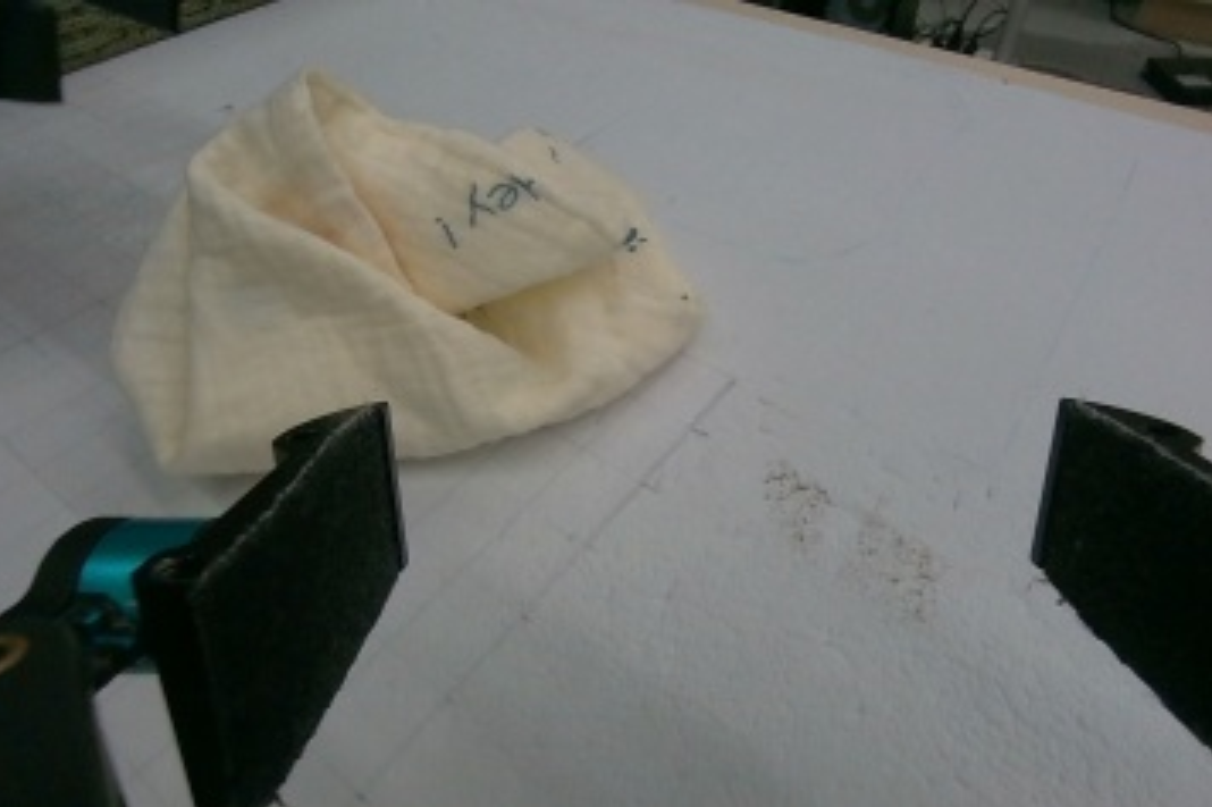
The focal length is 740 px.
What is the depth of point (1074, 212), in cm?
28.5
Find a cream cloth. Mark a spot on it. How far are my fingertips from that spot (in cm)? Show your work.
Where the fingertips would meet: pixel (697, 451), depth ≈ 11.2 cm
Cream cloth: pixel (420, 267), depth ≈ 19.5 cm
Ahead = object depth - fingertip depth = 19.5 - 11.2 = 8.3 cm
Right of the fingertips ≈ -6.7 cm
Down from the fingertips ≈ -4.4 cm
Total distance = √(ahead² + right² + down²) = √(8.3² + (-6.7)² + (-4.4)²) = 11.5 cm
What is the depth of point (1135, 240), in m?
0.273
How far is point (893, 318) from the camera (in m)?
0.242
